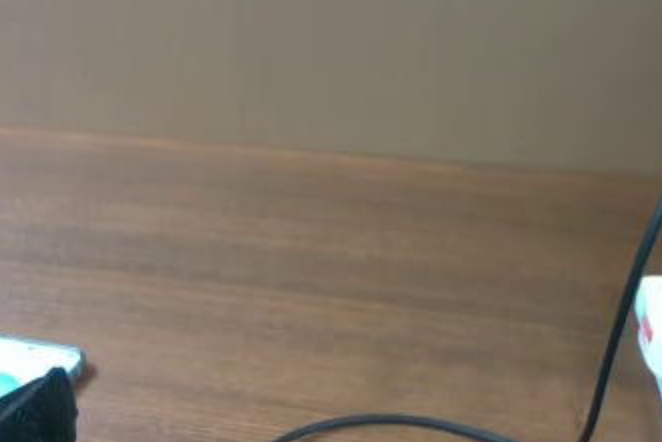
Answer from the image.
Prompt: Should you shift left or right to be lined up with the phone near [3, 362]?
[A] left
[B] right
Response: [A]

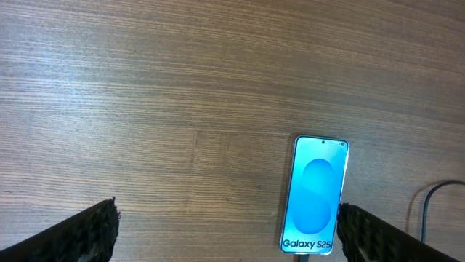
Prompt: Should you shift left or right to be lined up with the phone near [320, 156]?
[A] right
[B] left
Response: [A]

